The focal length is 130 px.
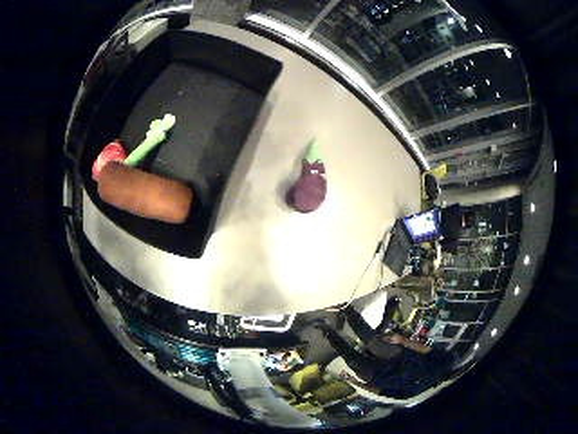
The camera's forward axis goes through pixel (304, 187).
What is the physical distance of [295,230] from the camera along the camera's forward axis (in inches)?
14.18

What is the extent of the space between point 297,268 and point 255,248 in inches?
5.37

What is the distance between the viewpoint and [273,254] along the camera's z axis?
1.048ft

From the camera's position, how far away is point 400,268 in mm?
654

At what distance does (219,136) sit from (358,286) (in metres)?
0.72

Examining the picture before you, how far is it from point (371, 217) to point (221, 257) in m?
0.56

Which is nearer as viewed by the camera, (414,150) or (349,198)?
(349,198)

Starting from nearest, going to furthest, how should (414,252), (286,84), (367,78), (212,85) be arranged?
(212,85)
(286,84)
(414,252)
(367,78)

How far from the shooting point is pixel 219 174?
10.79 inches

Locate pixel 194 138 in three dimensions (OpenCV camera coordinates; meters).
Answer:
(-0.264, -0.101, 0.247)

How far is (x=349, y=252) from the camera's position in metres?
0.46

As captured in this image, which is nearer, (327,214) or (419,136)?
(327,214)

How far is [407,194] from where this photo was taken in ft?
2.68

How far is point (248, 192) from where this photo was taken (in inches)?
12.16

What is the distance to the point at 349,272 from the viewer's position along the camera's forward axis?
44.8 centimetres

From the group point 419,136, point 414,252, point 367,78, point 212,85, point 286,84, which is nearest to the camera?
point 212,85

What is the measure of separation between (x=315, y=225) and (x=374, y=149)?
0.49 m

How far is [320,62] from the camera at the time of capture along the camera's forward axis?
1.17m

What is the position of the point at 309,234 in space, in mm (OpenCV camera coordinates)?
(6, 153, 382)

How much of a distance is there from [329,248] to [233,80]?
1.926ft

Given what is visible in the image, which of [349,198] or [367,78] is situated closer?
[349,198]

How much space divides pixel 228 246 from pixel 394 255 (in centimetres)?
80.0

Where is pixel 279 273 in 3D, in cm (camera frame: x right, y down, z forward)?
(-7.7, 24.7, 31.6)
